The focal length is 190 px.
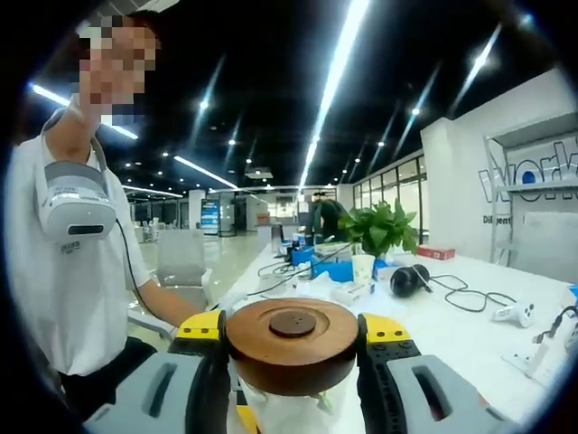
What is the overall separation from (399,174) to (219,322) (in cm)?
522.9

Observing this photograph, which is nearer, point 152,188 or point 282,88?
point 282,88

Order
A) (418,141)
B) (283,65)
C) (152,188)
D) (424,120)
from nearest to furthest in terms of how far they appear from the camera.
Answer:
(283,65)
(424,120)
(418,141)
(152,188)

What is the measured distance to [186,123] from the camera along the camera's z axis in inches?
104.31

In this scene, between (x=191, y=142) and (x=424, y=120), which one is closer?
(x=424, y=120)

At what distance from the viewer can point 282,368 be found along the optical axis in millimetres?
64

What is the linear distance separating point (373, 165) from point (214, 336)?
5561 mm

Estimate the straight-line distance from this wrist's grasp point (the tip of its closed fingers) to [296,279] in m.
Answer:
0.590

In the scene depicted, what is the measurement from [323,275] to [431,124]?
3.307 m

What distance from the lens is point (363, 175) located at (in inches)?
206.45

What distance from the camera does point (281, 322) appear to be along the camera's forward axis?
9.6 centimetres

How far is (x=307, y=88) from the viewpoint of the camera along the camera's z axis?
7.076 ft

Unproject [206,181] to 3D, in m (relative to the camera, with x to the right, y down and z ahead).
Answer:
(-2.714, -1.231, 5.143)

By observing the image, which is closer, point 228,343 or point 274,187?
point 228,343

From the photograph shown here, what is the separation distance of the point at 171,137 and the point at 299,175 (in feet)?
11.159

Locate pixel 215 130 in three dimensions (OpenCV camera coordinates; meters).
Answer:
(-1.559, -1.737, 3.087)

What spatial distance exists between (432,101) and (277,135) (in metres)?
2.813

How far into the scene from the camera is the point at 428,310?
14.32 inches

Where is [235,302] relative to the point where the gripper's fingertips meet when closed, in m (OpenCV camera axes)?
(-0.095, 0.050, 0.104)

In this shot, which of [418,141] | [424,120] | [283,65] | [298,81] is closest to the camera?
[283,65]

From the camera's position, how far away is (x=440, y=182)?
2.384m

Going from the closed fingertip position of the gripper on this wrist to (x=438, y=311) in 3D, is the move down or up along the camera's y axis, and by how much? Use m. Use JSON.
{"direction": "down", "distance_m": 0.164}

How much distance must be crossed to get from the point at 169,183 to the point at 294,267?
577.3 cm

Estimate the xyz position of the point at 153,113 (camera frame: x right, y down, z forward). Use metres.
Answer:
(-2.381, -1.796, 2.089)

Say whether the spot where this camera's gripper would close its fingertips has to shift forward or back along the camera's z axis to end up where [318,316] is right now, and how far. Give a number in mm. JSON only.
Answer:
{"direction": "back", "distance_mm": 25}

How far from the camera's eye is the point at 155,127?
2.507 metres

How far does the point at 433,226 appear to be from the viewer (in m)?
2.642
